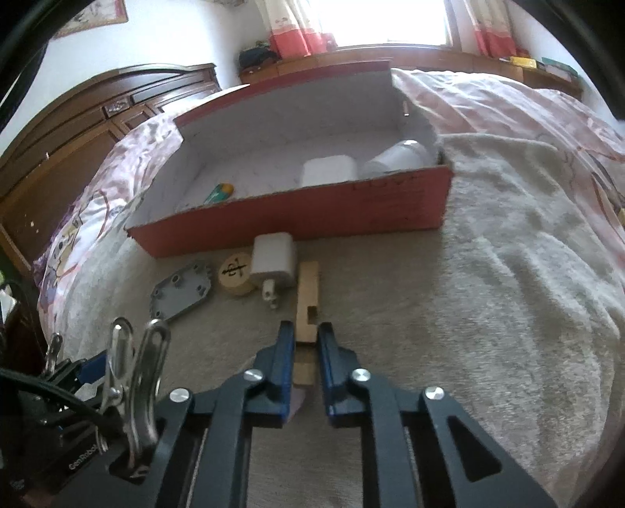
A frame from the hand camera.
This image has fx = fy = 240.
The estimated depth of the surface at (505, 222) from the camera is 0.132 m.
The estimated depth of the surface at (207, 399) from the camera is 0.070 m.
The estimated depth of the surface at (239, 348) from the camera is 0.141 m.
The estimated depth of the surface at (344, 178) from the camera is 0.149 m.
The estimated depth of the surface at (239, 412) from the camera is 0.061 m.
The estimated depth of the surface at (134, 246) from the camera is 0.252 m.
